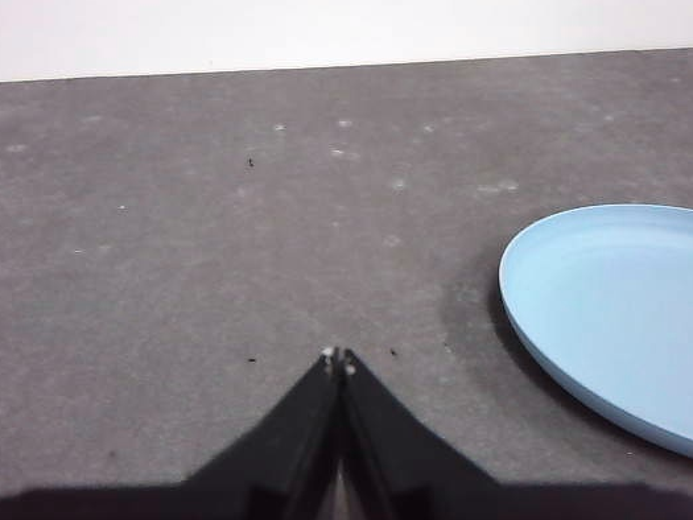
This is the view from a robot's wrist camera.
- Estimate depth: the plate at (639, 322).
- Approximately 32.3 centimetres.
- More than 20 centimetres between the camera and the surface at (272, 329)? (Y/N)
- Y.
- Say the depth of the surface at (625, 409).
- Approximately 25.0 centimetres.
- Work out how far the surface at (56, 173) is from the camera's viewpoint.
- Approximately 49.4 centimetres.
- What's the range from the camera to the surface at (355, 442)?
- Approximately 9.9 centimetres.
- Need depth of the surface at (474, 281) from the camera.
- Approximately 36.3 centimetres.
